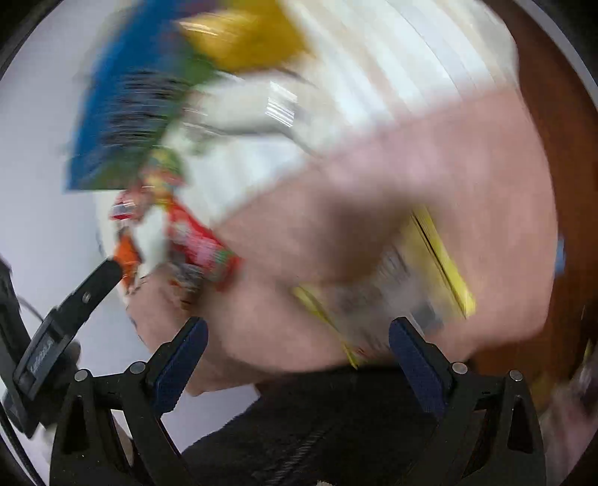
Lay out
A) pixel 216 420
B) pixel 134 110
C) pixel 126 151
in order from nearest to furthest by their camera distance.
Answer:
1. pixel 134 110
2. pixel 126 151
3. pixel 216 420

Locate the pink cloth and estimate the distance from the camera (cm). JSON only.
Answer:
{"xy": [411, 168], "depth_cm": 15.1}

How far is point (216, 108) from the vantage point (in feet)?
0.677

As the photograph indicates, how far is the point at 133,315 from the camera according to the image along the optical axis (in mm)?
368

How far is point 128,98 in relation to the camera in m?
0.135

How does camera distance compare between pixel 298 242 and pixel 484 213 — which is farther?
pixel 298 242

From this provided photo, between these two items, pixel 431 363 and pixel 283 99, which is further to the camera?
pixel 283 99

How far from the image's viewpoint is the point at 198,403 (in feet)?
2.844

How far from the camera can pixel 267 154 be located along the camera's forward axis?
0.196 meters

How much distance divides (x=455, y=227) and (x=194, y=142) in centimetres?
28.1

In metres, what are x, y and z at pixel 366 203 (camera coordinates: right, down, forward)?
(0.054, -0.038, 0.172)

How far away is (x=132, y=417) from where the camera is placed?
0.123ft

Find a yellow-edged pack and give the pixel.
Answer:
[395, 283]

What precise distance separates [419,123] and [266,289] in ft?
0.701

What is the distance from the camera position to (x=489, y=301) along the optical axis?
0.145m

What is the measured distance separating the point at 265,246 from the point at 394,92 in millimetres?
181

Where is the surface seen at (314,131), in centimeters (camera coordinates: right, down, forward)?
(1.4, -9.8, 16.9)

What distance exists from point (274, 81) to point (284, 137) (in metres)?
0.059

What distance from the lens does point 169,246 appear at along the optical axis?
30.9 cm
